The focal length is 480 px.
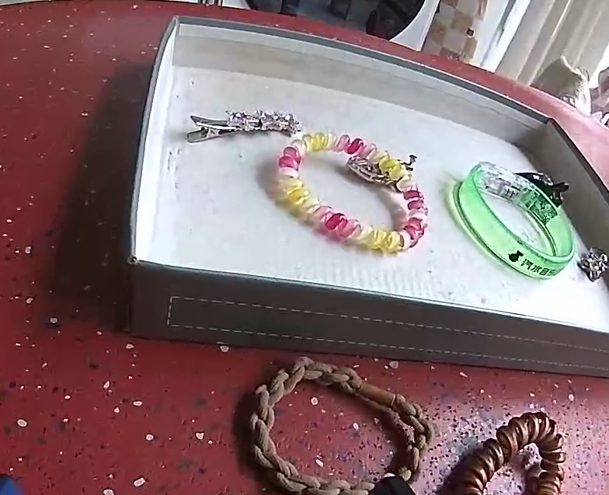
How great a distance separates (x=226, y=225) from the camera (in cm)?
19.2

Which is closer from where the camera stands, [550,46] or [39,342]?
[39,342]

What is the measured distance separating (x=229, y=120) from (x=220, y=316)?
125 mm

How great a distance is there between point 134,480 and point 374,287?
0.117 metres

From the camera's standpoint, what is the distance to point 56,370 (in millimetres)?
132

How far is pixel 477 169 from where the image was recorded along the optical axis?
0.854ft

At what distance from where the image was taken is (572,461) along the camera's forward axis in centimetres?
16.9

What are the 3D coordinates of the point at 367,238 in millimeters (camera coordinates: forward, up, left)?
(200, 4, -27)

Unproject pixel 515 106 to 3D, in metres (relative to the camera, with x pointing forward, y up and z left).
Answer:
(0.338, 0.114, -0.166)

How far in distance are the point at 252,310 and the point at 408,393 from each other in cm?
6.8

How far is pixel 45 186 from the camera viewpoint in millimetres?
188

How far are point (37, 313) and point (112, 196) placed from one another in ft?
0.217

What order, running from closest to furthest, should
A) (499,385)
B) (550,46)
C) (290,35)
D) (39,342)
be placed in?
(39,342) → (499,385) → (290,35) → (550,46)

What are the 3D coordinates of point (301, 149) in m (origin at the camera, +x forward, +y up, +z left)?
(0.221, 0.046, 0.000)

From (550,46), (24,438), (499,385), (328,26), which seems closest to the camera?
(24,438)

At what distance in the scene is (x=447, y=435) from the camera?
15.8 centimetres

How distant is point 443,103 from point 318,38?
0.102 metres

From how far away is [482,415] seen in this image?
0.170m

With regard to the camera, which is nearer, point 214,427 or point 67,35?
point 214,427

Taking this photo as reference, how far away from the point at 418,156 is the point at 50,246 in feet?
0.681

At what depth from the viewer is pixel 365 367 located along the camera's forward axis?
16.7cm

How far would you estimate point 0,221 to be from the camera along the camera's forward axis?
0.551 ft
